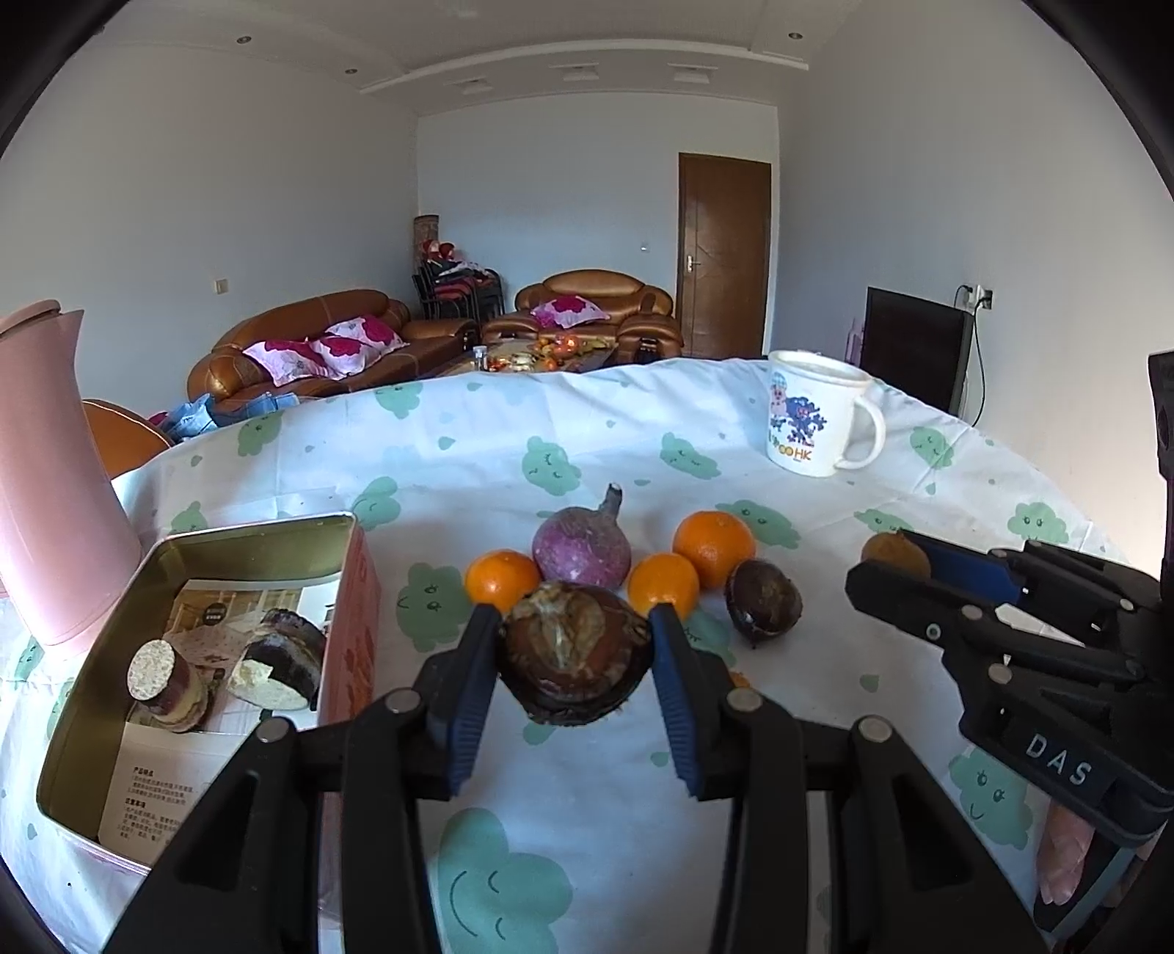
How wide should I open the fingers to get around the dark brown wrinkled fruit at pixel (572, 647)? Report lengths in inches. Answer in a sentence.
A gripper closing on the dark brown wrinkled fruit at pixel (572, 647) needs an opening of about 1.4 in.

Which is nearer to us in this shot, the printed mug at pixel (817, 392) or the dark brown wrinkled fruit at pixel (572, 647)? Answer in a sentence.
Between the printed mug at pixel (817, 392) and the dark brown wrinkled fruit at pixel (572, 647), the one closer to the camera is the dark brown wrinkled fruit.

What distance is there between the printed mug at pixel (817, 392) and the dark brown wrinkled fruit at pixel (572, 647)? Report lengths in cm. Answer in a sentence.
From the printed mug at pixel (817, 392) to the dark brown wrinkled fruit at pixel (572, 647) it is 32.1 cm.

